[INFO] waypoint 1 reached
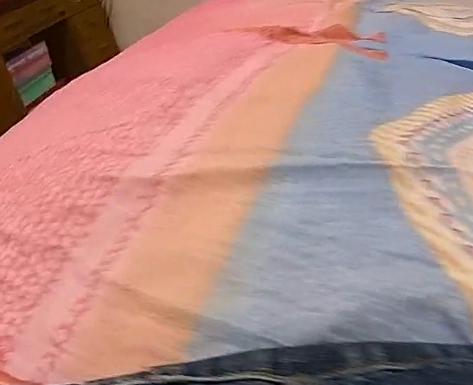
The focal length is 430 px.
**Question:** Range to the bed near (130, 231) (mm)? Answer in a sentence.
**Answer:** From the viewpoint of this photo, the bed near (130, 231) is 194mm away.

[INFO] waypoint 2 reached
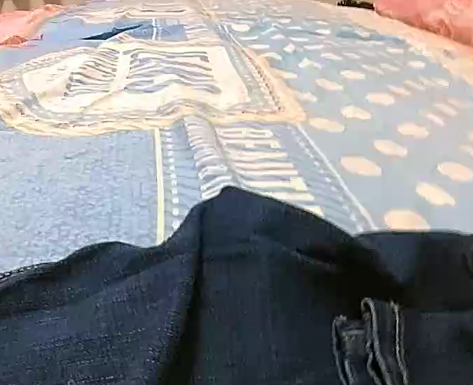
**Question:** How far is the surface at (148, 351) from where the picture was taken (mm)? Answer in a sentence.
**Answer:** The depth of the surface at (148, 351) is 126mm.

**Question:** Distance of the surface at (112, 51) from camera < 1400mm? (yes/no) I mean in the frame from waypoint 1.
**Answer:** no

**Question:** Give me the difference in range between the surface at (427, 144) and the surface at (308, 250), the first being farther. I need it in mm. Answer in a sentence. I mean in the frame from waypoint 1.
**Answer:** The additional distance from the camera to the surface at (427, 144), beyond the surface at (308, 250), is 71mm.

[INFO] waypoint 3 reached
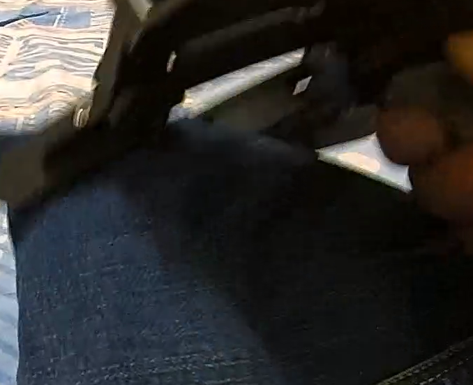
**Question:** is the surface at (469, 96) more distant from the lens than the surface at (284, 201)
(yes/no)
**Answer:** no

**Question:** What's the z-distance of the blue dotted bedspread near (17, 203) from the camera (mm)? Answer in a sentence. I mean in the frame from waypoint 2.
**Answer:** The blue dotted bedspread near (17, 203) sits 244mm from the camera.

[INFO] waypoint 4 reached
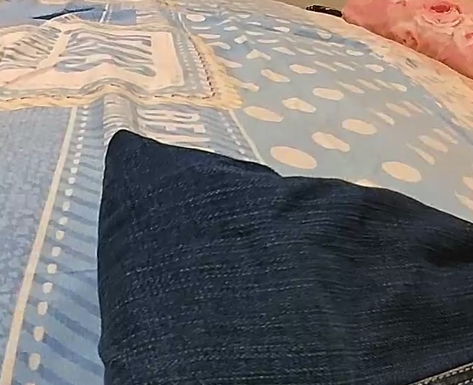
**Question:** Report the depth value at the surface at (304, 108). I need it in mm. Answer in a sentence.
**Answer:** In this image, the depth of the surface at (304, 108) is roughly 382mm.

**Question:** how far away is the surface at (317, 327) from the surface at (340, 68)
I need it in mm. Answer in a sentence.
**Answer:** A straight line from the surface at (340, 68) to the surface at (317, 327) would be 513mm long.

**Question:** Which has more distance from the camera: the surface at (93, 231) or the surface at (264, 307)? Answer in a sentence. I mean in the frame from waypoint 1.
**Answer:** Of the surface at (264, 307) and the surface at (93, 231), the one sitting further away is the surface at (93, 231).

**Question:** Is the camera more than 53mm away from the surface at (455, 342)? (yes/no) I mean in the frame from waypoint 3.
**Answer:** yes

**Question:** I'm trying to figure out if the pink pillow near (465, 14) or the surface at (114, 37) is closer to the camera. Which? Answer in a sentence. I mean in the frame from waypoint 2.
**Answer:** Between the pink pillow near (465, 14) and the surface at (114, 37), the one more in the foreground is the surface at (114, 37).

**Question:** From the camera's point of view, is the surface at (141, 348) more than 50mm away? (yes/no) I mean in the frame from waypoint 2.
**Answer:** yes

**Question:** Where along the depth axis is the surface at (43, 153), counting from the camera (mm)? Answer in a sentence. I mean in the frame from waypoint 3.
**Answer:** The camera depth at the surface at (43, 153) is 106mm.

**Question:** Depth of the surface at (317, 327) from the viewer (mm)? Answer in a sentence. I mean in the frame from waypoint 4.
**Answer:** The surface at (317, 327) is at a depth of 113mm.

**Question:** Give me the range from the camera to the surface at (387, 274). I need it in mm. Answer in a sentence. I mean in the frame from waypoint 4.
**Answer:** In camera coordinates, the surface at (387, 274) has a depth of 133mm.

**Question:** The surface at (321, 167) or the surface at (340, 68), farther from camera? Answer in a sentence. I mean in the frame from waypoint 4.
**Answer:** Measured from the camera, the farther of the surface at (321, 167) and the surface at (340, 68) is the surface at (340, 68).

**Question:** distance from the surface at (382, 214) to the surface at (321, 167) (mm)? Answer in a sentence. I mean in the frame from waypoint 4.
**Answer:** The segment joining the surface at (382, 214) and the surface at (321, 167) has a length of 145mm.

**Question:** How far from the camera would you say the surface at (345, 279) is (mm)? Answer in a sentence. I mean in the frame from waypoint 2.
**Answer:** The distance from the camera to the surface at (345, 279) is 156mm.

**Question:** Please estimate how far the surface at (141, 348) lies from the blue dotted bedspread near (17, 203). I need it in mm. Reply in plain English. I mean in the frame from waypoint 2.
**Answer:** Straight-line distance, the surface at (141, 348) to the blue dotted bedspread near (17, 203): 164mm.

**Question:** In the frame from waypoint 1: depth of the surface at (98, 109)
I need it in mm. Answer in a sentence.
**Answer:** The estimated depth of the surface at (98, 109) from the camera is 308mm.

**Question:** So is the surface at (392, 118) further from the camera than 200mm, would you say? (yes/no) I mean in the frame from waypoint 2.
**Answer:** yes

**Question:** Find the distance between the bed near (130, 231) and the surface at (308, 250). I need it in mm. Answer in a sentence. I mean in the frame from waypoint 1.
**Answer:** The 3D distance between the bed near (130, 231) and the surface at (308, 250) comes to 81mm.

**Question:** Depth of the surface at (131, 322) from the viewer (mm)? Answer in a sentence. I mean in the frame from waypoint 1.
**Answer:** Relative to the camera, the surface at (131, 322) sits at a depth of 157mm.

